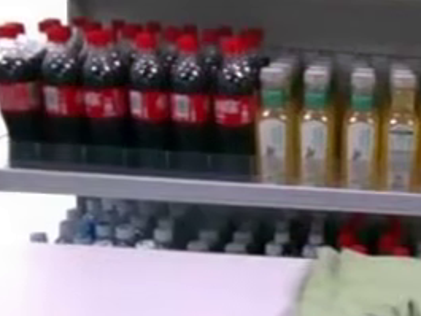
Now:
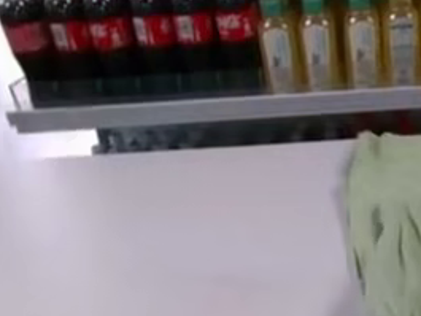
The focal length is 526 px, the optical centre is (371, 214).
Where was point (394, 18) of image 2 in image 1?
[395, 123]
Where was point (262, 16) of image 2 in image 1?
[262, 105]
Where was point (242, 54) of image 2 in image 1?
[236, 140]
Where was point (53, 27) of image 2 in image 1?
[46, 90]
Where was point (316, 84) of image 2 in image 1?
[309, 178]
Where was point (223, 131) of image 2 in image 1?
[206, 210]
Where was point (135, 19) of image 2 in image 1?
[132, 92]
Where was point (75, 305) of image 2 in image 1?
out of view
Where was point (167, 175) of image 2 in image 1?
[119, 280]
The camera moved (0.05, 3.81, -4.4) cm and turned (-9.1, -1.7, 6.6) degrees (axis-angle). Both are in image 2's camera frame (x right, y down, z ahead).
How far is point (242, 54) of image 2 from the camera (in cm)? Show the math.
Match in image 1: (236, 140)
Lens distortion: small
Without the rotation = (236, 140) rotated by (9.1, 1.7, -6.6) degrees = (236, 69)
Disparity in y = 69 - 54 = 15 px
Pixels from centre = 69 - 214 = -145 px
Depth = (focal length × move down - pixels from centre × move ahead) / disparity = (526 × 3.81 - (-145) × (-4.4)) / 15 = (2004.06 - 638) / 15 = 1366.06 / 15 = 91.1 cm
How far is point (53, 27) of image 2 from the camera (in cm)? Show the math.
Match in image 1: (46, 90)
Lens distortion: too large to triangulate
Estimated depth ≈ 87.4 cm
